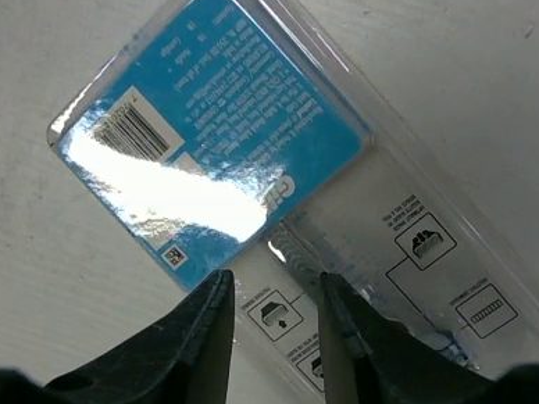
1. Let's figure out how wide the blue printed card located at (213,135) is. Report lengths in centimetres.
8 cm
